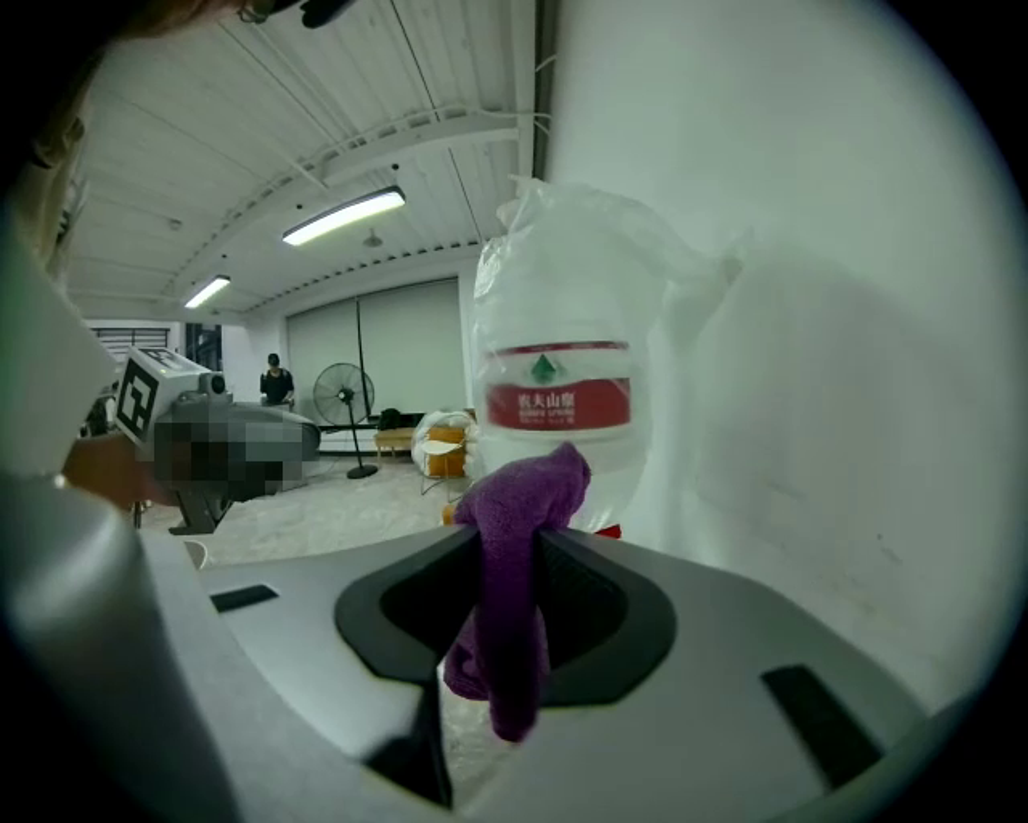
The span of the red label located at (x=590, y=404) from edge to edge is 5 centimeters.
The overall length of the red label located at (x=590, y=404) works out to 17 centimeters.
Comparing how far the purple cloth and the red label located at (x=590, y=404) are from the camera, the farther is the red label.
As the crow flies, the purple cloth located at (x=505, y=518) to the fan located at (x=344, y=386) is 336 centimeters.
